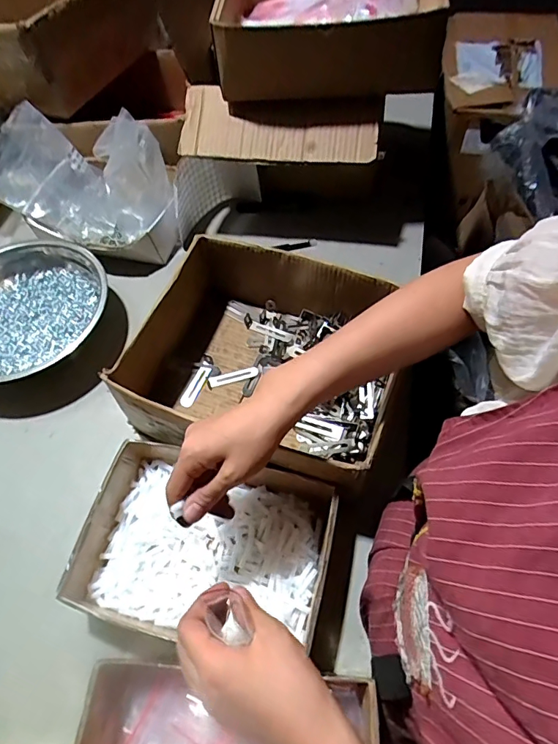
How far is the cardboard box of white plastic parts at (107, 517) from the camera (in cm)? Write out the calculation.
Edge pixels: (83, 523), (325, 579)
Real size ≈ 26.6 cm
Apparent size = √((325 − 83)² + (579 − 523)²) = 248 px
Focal length ≈ 460 px
Distance from the camera = focal length × real size ÷ apparent size = 460 × 26.6 ÷ 248 = 49.3 cm
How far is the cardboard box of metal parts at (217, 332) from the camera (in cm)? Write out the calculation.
Edge pixels: (101, 373), (380, 439)
Real size ≈ 36.3 cm
Apparent size = √((380 − 101)² + (439 − 373)²) = 287 px
Distance from the camera = focal length × real size ÷ apparent size = 460 × 36.3 ÷ 287 = 58.2 cm
